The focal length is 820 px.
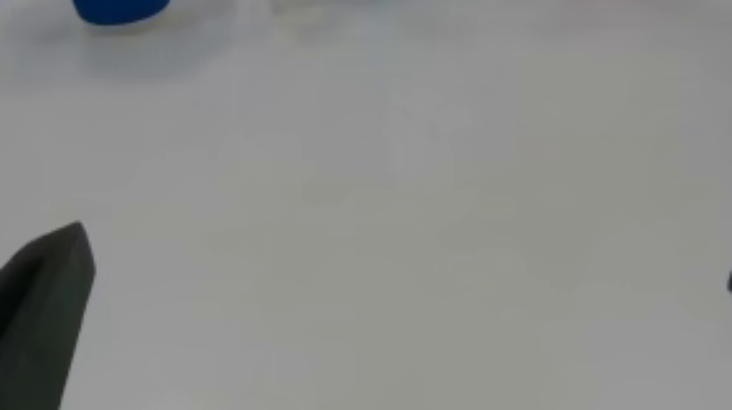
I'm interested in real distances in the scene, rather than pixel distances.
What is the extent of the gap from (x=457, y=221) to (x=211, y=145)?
133 millimetres

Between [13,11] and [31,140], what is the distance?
16.9cm

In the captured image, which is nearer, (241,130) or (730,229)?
(730,229)

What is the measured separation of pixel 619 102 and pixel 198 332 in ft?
0.797

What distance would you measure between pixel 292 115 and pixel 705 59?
0.222 m

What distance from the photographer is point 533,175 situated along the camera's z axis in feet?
1.229

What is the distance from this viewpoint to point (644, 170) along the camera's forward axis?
37.4cm

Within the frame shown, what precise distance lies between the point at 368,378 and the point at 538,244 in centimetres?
9.8

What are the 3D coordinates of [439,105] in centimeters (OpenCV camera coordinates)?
(3.7, -5.0, 42.7)

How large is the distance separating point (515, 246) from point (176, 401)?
149mm

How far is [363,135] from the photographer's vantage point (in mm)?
409

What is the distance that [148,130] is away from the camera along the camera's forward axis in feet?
1.389

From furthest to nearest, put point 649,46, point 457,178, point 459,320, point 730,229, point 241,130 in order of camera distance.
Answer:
1. point 649,46
2. point 241,130
3. point 457,178
4. point 730,229
5. point 459,320

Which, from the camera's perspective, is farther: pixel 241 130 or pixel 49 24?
pixel 49 24

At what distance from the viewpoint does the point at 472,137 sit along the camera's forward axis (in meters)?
0.402

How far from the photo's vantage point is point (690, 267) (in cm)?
32.3

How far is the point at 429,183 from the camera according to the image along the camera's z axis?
1.230 feet

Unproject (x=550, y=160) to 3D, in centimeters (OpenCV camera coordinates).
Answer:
(8.5, -2.0, 38.3)

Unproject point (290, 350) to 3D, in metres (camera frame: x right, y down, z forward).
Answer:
(-0.028, 0.054, 0.297)

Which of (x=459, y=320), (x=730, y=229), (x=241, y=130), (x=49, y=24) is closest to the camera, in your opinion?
(x=459, y=320)

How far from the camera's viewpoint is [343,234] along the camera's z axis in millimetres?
349

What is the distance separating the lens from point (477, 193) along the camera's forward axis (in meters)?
0.366

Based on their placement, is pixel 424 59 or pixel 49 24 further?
pixel 49 24
